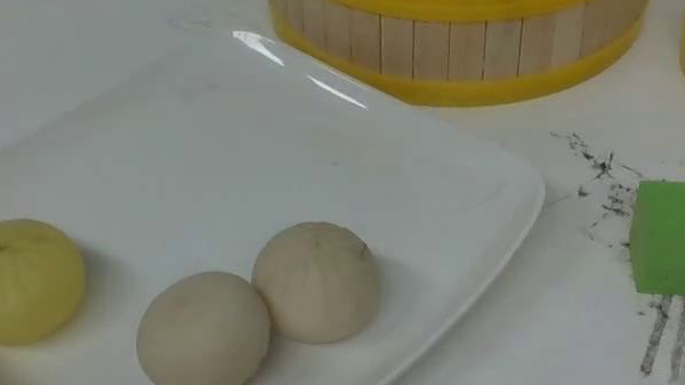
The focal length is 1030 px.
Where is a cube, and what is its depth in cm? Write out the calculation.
Location: (682, 231)
Edge pixels: (683, 182), (683, 295)
Size in pixels = 295 - 182 = 113 px
Physical size ~ 4.7 cm
Distance from the camera = focal length * physical size / size in pixels = 1030 * 4.7 / 113 = 42.8 cm
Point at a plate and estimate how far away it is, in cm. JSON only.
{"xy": [240, 143], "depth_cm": 52.9}
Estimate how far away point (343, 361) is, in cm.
41.4
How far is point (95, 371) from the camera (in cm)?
42.1
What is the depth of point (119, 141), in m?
0.537
